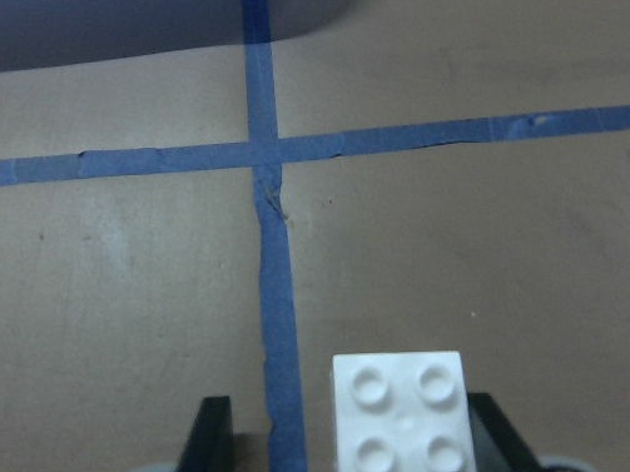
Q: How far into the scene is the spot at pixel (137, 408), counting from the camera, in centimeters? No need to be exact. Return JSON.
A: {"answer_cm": 16}
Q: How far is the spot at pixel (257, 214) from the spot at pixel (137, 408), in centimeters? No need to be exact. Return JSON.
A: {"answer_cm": 7}
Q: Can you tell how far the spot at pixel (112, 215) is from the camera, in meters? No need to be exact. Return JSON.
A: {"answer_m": 0.19}
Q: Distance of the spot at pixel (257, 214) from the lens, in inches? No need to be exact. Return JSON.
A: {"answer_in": 7}
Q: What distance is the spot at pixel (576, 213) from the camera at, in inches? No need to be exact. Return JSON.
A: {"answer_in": 7}
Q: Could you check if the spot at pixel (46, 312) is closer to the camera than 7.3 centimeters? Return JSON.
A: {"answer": false}
